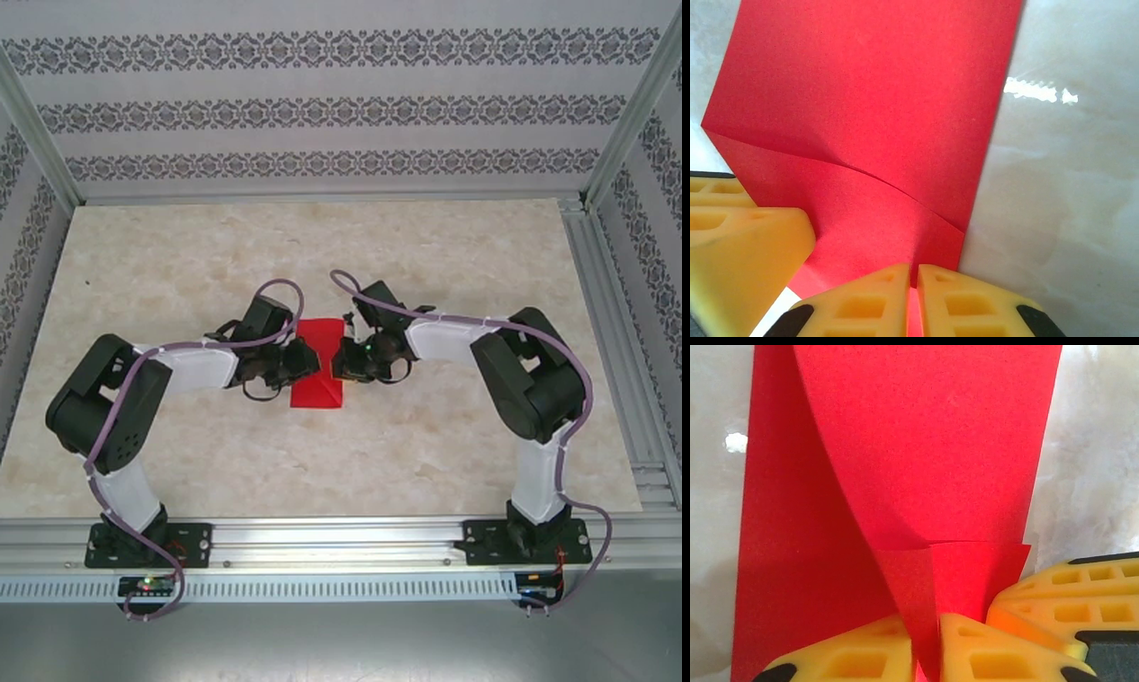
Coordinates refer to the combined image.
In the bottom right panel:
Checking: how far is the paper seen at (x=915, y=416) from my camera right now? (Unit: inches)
The camera is 3.7 in from the paper seen at (x=915, y=416).
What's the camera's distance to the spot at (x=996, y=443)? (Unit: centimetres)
About 11.4 cm.
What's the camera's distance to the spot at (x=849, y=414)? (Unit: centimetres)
That's 8.4 cm.
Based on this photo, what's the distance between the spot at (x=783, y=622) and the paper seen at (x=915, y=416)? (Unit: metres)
approx 0.061 m
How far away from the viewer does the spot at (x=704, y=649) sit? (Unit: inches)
Roughly 3.0 in from the viewpoint.
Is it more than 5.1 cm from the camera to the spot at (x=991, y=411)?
yes
